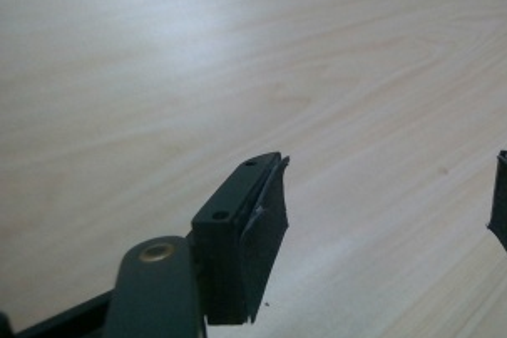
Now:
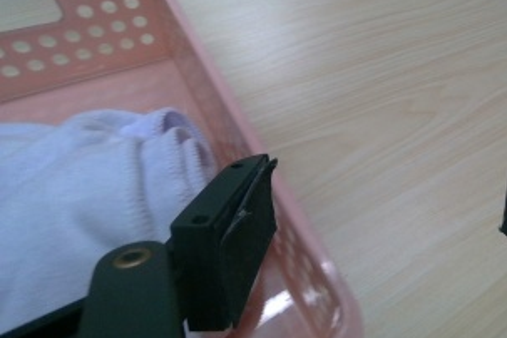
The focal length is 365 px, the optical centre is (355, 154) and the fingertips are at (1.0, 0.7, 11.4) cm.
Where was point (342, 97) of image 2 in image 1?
[185, 81]
